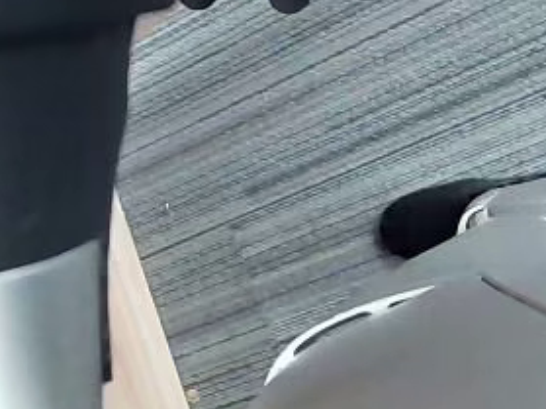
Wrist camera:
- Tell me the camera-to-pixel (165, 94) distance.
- Approx. 66.3 cm.
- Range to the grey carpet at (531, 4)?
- Approx. 56.4 cm.
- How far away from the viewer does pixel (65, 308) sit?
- Approx. 6.8 cm.
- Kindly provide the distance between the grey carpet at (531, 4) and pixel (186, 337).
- Approx. 48.8 cm.
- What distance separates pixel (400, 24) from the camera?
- Approx. 59.4 cm.
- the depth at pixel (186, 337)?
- Approx. 66.3 cm.
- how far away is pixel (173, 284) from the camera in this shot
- Approx. 66.6 cm.
